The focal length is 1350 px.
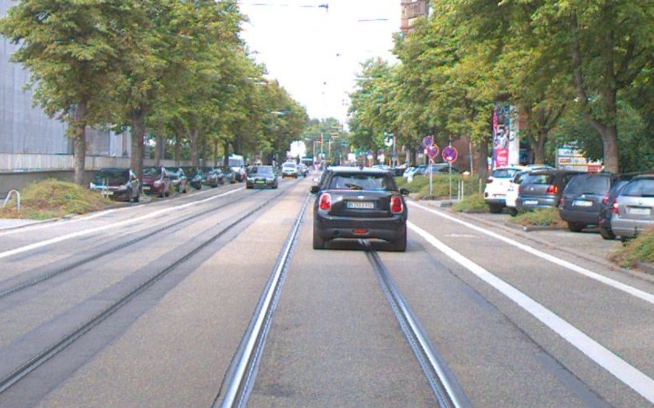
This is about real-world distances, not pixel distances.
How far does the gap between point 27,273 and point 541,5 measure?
64.3 ft

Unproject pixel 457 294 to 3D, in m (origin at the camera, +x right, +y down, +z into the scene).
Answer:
(1.54, 1.02, 15.87)

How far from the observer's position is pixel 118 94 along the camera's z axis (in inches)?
2280

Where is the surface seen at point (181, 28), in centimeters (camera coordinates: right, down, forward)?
(-631, -725, 5879)

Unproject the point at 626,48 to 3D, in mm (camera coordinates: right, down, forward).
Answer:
(9206, -4581, 41191)

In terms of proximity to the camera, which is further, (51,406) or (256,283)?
(256,283)

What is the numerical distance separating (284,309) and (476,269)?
6367 mm

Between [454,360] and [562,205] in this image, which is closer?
[454,360]

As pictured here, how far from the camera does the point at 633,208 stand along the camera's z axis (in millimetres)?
26268

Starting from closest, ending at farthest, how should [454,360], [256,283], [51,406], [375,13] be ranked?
[51,406] < [454,360] < [256,283] < [375,13]

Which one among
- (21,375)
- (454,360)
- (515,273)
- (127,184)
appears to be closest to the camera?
(21,375)

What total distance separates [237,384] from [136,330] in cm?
289

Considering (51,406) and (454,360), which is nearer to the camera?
(51,406)

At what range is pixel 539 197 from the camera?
130 feet

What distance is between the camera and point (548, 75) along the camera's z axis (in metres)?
41.8

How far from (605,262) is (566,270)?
8.25 feet

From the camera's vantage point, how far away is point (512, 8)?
139ft

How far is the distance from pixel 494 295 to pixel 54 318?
543cm

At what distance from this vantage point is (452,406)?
856cm

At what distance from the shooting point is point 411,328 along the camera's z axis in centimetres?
1259

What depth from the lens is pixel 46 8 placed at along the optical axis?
46338mm

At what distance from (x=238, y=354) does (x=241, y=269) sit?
7.90 m

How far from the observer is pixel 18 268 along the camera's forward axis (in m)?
18.7
